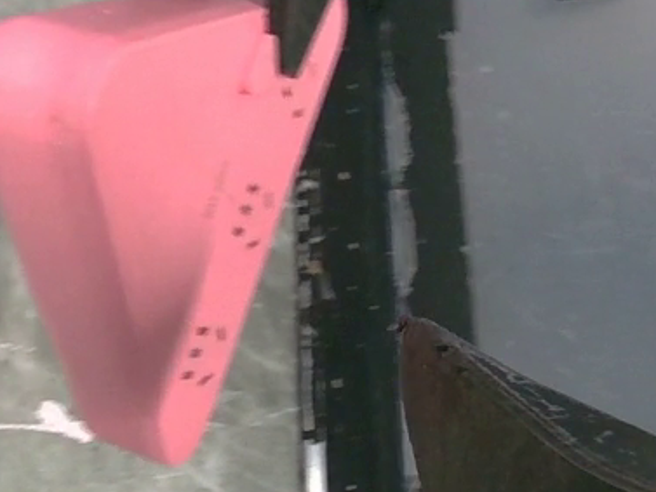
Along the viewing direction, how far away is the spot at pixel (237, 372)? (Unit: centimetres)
38
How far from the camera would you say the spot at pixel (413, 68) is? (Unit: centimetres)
49
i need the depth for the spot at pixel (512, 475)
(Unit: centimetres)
10
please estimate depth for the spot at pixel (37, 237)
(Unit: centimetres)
15
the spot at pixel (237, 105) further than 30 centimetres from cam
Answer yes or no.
no
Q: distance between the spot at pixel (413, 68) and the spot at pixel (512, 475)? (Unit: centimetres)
41
